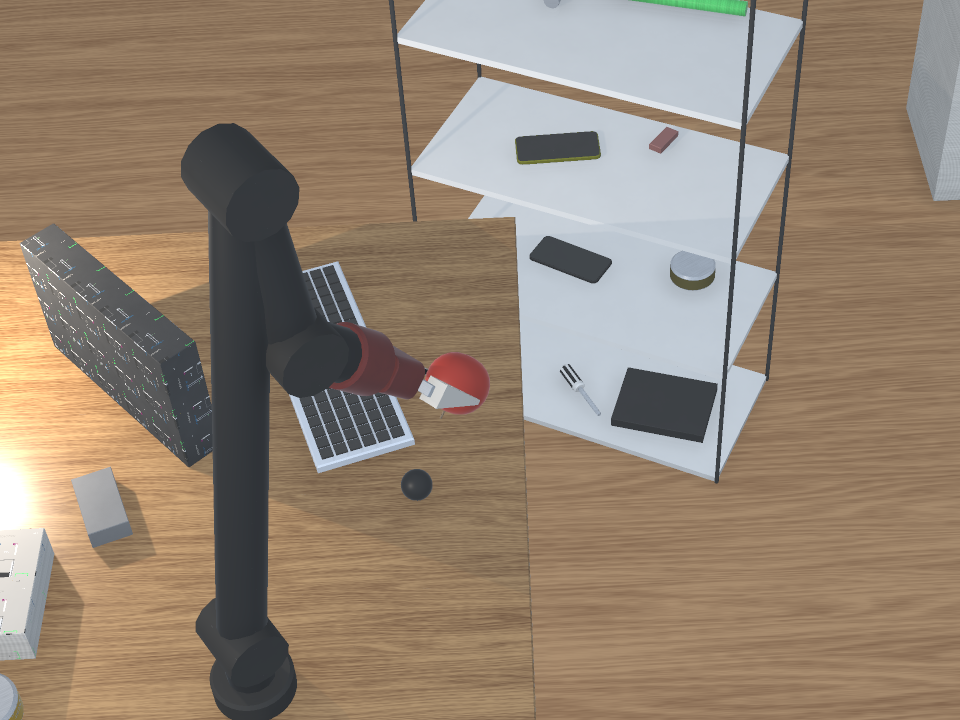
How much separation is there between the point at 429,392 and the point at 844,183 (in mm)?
2318

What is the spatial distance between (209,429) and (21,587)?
315mm

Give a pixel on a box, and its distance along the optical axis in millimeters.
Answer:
(122, 343), 2119 millimeters

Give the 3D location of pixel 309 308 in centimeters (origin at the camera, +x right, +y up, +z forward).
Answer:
(-15.8, 4.8, 158.3)

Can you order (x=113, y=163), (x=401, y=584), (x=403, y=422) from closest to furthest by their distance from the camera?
(x=401, y=584), (x=403, y=422), (x=113, y=163)

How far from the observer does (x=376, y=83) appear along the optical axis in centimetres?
418.1

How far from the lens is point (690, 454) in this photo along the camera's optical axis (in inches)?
130.29

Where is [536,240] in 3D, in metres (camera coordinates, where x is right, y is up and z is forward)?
(0.110, 0.233, 3.326)

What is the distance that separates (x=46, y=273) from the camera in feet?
7.214

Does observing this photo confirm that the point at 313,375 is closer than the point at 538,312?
Yes

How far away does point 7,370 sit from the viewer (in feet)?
7.649

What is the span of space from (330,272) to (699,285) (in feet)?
3.294

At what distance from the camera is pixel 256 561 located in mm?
1773

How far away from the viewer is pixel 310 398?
2.244m

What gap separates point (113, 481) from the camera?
84.64 inches

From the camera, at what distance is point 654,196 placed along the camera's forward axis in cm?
296.4

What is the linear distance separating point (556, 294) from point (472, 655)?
133.6 cm

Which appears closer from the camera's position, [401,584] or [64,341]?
[401,584]
